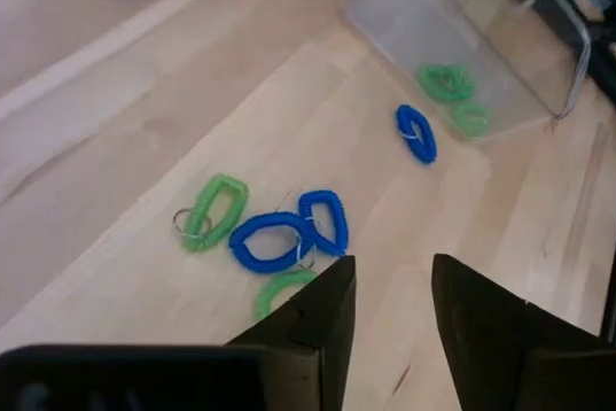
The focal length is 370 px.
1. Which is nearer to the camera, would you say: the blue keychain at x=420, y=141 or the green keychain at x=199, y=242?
The green keychain is closer.
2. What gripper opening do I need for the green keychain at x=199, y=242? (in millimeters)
Looks like 29 mm.
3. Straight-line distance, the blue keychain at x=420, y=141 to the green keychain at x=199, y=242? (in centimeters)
That's roughly 22.7 cm.
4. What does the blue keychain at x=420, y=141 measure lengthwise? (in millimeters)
I make the blue keychain at x=420, y=141 about 62 mm.
